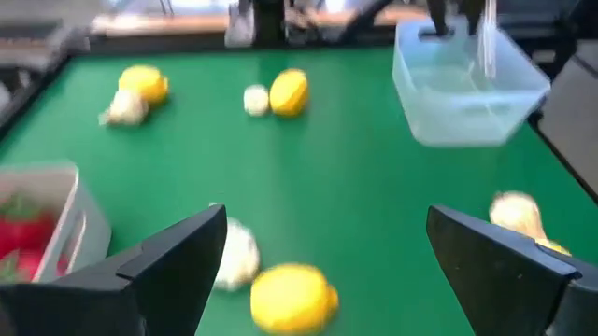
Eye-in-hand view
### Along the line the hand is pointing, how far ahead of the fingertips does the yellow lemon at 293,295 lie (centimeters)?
8.7 cm.

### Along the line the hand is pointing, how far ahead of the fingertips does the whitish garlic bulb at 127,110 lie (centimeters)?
31.4 cm.

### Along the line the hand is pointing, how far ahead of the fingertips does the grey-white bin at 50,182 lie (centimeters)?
15.6 cm.

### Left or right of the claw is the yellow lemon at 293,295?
Left.

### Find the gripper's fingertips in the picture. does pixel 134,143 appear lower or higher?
Higher.

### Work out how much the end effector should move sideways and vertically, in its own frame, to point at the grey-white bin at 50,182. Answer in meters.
Left by 0.239 m / down by 0.047 m.

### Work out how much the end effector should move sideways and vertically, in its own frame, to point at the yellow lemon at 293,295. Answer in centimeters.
Left by 1.6 cm / down by 11.1 cm.

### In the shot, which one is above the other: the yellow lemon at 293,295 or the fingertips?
The fingertips.

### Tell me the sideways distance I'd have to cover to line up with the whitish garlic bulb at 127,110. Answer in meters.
Left by 0.247 m.

